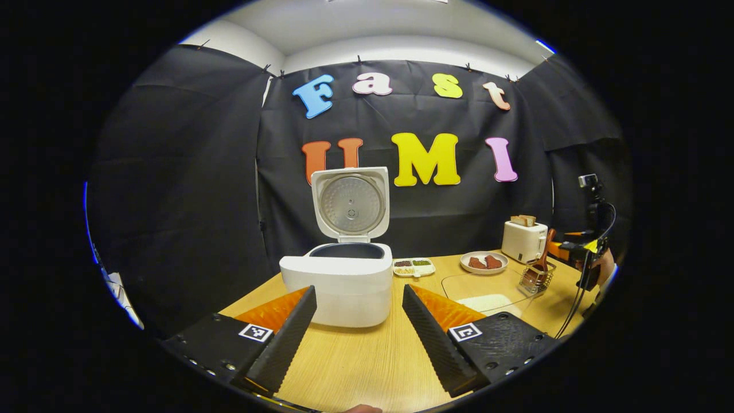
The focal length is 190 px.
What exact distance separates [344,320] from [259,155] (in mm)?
1013

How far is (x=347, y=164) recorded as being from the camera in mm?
912

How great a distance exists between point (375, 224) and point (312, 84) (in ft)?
3.50

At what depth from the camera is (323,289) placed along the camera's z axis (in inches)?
12.16

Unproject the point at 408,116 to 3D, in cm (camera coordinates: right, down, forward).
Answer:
(22.2, -57.2, 85.2)

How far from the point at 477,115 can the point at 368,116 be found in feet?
2.11

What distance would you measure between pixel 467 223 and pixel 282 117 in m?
1.26

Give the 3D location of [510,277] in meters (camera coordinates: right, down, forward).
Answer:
(0.510, 0.269, 0.459)

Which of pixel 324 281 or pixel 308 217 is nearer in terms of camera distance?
pixel 324 281

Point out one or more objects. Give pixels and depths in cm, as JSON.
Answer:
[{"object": "rice cooker", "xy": [338, 281], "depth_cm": 30.3}]

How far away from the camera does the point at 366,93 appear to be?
2.804 feet

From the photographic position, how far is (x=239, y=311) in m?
0.35

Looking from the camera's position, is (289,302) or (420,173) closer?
(289,302)

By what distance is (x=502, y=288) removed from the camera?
40.9cm

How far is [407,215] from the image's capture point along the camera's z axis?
0.91m

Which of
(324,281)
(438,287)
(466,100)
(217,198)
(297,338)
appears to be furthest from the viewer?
(466,100)

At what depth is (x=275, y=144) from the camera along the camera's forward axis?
88.2 cm

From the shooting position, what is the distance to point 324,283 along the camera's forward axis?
0.31 m
